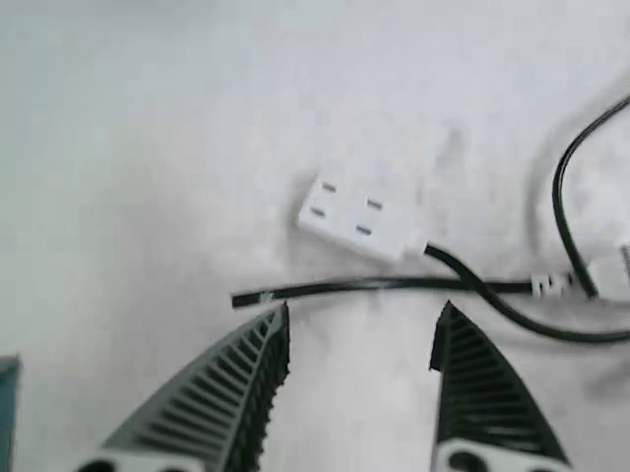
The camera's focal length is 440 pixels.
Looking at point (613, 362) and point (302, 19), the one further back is point (302, 19).
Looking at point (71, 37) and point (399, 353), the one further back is point (71, 37).
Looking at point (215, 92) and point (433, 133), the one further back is point (215, 92).
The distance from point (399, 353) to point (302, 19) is 7 inches.
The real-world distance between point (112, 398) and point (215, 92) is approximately 6 inches.
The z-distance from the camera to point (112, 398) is 8 inches.
